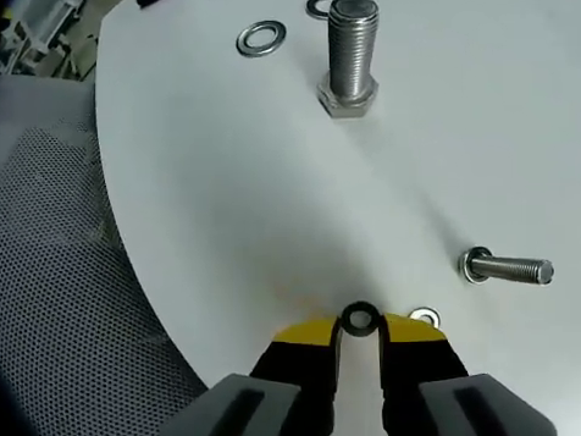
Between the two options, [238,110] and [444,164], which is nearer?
[444,164]

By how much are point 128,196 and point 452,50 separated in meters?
0.247

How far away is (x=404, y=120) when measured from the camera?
4.96 inches

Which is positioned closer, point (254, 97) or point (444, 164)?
point (444, 164)

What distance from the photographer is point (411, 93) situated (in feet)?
0.415

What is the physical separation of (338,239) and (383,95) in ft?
0.283

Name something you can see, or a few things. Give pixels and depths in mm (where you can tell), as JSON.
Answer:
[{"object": "white round table", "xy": [526, 95], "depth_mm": 109}, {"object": "slim threaded stud", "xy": [505, 266], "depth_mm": 74}, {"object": "small dark ring-shaped washer", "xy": [360, 318]}]

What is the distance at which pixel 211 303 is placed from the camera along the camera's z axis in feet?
0.453

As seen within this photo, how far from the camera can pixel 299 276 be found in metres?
0.130

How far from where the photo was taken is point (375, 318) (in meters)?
0.118

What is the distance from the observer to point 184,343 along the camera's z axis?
0.140 metres

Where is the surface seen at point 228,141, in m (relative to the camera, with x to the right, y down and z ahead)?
(-0.038, -0.044, 0.145)

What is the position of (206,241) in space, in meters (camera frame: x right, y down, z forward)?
(-0.048, 0.013, 0.142)

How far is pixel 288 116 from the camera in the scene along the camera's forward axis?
0.456 feet

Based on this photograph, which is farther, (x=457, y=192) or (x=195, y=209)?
(x=195, y=209)

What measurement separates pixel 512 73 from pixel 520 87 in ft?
0.041

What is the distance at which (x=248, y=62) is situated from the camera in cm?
14.9

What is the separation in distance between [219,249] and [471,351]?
15.5 cm
